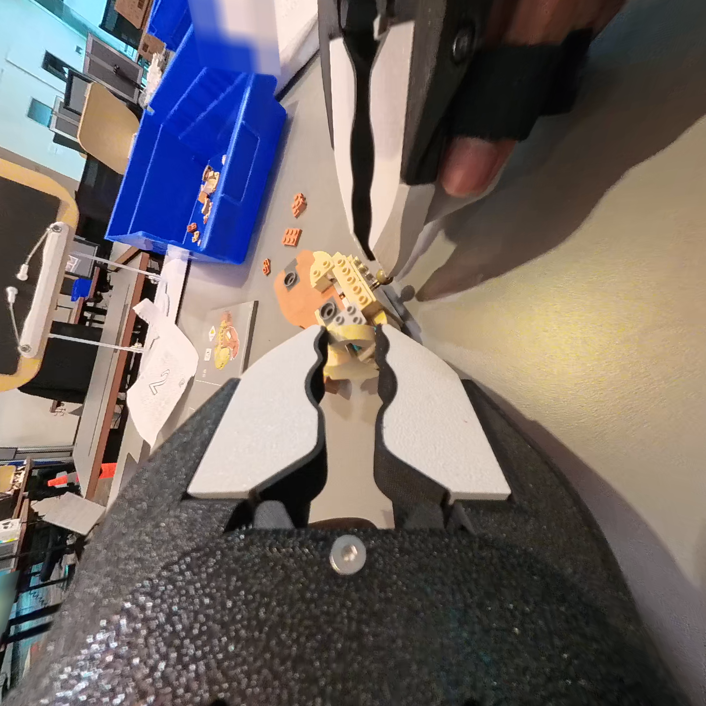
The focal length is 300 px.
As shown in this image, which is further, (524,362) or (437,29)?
(524,362)

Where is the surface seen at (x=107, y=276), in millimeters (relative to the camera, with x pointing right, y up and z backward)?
(-2823, 883, -3412)

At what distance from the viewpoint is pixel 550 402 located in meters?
0.125

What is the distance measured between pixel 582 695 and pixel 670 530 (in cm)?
9.7

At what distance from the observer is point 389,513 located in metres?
0.166

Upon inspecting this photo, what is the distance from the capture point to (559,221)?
5.31 inches

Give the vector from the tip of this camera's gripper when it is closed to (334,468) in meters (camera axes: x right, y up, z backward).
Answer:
(-0.012, -0.089, -0.057)

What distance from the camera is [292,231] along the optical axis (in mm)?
286

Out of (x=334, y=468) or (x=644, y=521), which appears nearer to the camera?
(x=644, y=521)

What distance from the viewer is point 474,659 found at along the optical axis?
0.039m

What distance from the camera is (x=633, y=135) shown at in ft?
0.400

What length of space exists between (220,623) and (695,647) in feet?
0.457

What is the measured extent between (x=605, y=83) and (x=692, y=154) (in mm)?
54

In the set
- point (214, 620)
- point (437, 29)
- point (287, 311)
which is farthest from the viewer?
point (287, 311)

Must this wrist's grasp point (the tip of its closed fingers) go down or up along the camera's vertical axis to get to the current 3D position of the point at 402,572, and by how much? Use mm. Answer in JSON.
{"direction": "down", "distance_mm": 46}

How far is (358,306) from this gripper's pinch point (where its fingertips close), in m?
0.019

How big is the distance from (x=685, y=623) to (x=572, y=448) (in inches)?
2.14

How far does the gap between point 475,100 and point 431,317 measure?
0.096m

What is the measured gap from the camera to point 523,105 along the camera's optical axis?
0.098 m

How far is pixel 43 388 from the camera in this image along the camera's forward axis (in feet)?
7.448

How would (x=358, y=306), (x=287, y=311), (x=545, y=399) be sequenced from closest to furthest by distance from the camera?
(x=545, y=399) < (x=358, y=306) < (x=287, y=311)

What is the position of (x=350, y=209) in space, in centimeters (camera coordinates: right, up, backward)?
(-0.1, 7.4, -15.3)

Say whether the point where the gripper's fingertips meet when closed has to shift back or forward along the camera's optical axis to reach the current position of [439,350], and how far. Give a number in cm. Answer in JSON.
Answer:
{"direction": "forward", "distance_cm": 2.1}

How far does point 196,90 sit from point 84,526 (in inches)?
177.49

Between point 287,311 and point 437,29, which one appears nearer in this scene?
point 437,29

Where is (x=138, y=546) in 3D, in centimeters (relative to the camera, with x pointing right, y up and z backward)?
(-3.8, -3.5, -5.3)

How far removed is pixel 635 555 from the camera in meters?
0.100
